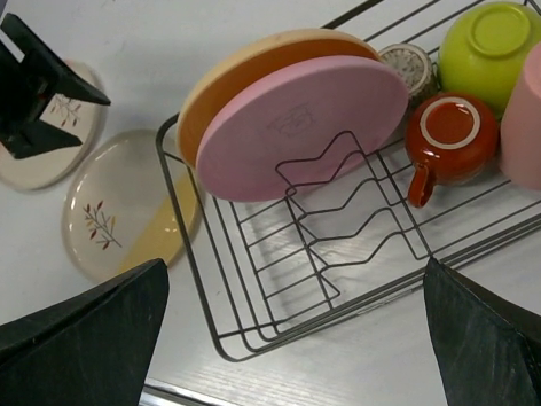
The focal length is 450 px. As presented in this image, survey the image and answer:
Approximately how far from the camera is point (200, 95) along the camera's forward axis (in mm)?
345

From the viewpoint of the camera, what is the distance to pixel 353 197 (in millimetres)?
478

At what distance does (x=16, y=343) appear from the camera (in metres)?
0.082

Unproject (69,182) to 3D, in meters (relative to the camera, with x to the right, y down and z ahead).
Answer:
(-0.281, -0.028, 0.656)

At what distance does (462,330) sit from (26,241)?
674 mm

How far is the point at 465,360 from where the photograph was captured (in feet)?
0.339

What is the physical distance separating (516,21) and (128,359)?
1.369ft

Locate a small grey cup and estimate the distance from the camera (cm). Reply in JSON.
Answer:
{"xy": [406, 63], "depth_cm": 43.2}

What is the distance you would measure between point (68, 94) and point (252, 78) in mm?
248

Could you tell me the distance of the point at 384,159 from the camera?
474mm

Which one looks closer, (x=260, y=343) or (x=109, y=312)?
(x=109, y=312)

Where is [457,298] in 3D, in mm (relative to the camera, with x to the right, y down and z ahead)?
(47, 24, 109)

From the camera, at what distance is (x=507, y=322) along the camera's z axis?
3.41 inches

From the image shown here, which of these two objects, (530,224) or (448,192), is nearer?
(530,224)

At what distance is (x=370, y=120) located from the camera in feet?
1.350

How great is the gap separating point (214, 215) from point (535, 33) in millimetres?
380

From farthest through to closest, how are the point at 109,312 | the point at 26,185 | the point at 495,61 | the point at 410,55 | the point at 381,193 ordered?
the point at 26,185 → the point at 381,193 → the point at 410,55 → the point at 495,61 → the point at 109,312

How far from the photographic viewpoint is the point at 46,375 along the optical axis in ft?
0.280
